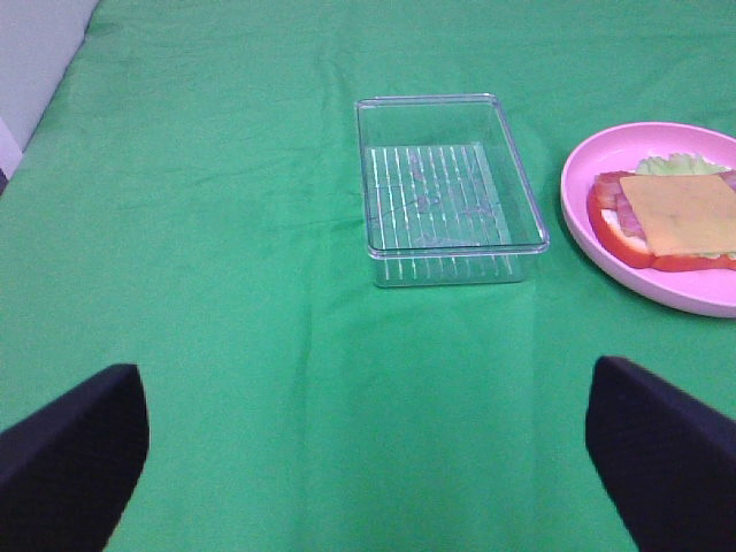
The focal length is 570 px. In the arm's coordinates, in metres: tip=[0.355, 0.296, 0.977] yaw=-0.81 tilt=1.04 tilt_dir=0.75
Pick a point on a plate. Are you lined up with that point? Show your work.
Plate: pixel (702, 292)
Where the gripper would land if lowered vertically: below the image
Offset right in the image ≈ 0.266 m
Offset up in the image ≈ 0.195 m
Image right, in the arm's axes = (cos(yaw), sin(yaw)) = (cos(-0.81), sin(-0.81)) = (0.689, -0.724)
Image up, in the arm's axes = (-sin(yaw), cos(yaw)) = (0.724, 0.689)
Move = offset right * image right + offset up * image up = 0.266 * (0.689, -0.724) + 0.195 * (0.724, 0.689) = (0.324, -0.058) m
New position = tip + move = (0.355, 0.296) + (0.324, -0.058) = (0.679, 0.238) m
Length of the move = sqrt(0.324^2 + (-0.058)^2) = 0.329 m
Lined up (within 0.02 m)? 0.329 >= 0.02, so no
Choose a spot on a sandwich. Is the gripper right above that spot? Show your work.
Sandwich: pixel (662, 215)
Where the gripper would land if lowered vertically: below the image
Offset right in the image ≈ 0.248 m
Offset up in the image ≈ 0.257 m
Image right, in the arm's axes = (cos(yaw), sin(yaw)) = (cos(-0.81), sin(-0.81)) = (0.689, -0.724)
Image up, in the arm's axes = (-sin(yaw), cos(yaw)) = (0.724, 0.689)
Move = offset right * image right + offset up * image up = 0.248 * (0.689, -0.724) + 0.257 * (0.724, 0.689) = (0.357, -0.002) m
New position = tip + move = (0.355, 0.296) + (0.357, -0.002) = (0.712, 0.294) m
Length of the move = sqrt(0.357^2 + (-0.002)^2) = 0.357 m
Lined up (within 0.02 m)? 0.357 >= 0.02, so no
